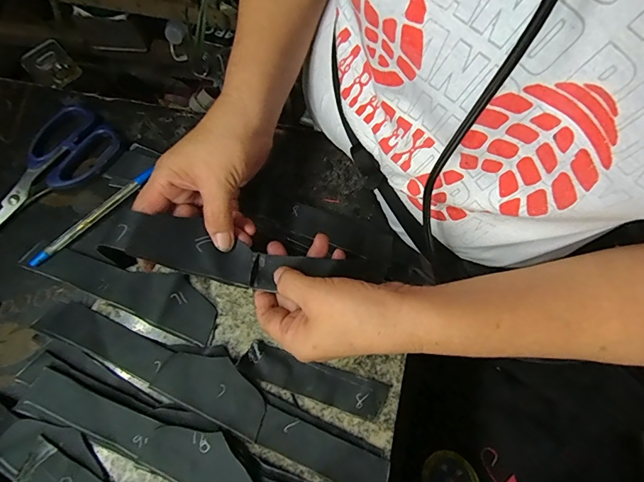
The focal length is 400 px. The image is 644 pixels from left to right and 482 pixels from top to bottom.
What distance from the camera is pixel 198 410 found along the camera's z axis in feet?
1.015

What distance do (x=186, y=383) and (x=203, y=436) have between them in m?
0.041

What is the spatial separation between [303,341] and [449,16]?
20.7 centimetres

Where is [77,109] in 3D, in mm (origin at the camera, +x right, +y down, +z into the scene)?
(-250, -135, 408)

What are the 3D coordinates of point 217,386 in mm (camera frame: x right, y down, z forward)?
(-82, 114, 312)

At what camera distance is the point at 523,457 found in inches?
18.64

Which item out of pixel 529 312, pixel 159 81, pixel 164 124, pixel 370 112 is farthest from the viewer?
pixel 159 81

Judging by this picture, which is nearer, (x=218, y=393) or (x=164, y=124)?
(x=218, y=393)

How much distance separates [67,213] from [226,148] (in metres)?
0.205

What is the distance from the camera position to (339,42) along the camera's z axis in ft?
0.883

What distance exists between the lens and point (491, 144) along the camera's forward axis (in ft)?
0.731

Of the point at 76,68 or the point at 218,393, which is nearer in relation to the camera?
the point at 218,393

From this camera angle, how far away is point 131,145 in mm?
398

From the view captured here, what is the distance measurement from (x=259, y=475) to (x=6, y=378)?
0.773 feet

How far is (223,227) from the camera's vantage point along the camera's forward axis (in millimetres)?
302

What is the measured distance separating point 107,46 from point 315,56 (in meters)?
1.016

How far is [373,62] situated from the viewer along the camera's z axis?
0.237 m

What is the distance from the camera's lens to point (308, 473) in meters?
0.300

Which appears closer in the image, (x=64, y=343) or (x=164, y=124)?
(x=64, y=343)

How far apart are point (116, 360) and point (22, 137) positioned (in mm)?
257

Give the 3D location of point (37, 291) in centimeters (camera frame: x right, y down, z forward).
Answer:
(-25.9, 4.6, 36.3)

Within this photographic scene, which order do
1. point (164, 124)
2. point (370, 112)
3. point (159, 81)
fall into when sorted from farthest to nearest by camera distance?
1. point (159, 81)
2. point (164, 124)
3. point (370, 112)

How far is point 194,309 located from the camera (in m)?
0.336
